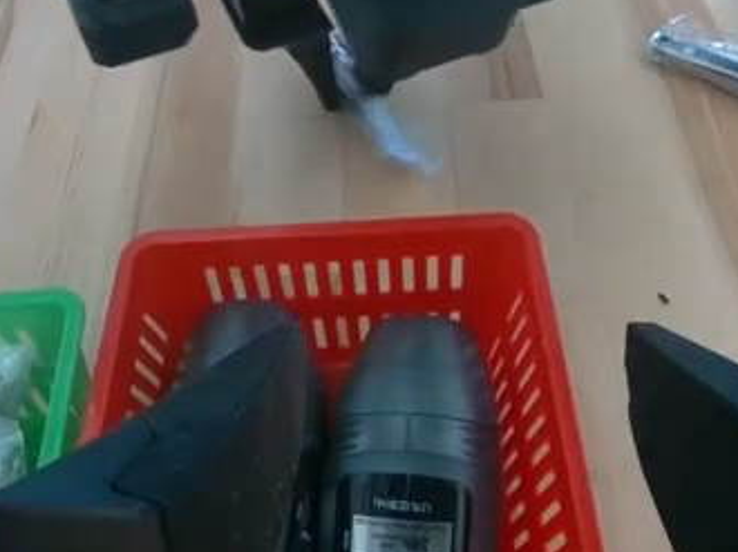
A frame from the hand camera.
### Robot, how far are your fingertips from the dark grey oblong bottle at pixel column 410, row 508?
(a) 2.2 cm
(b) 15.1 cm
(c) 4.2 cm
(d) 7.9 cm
d

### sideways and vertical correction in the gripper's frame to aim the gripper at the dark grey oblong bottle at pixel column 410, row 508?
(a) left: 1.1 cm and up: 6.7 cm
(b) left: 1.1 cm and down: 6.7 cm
b

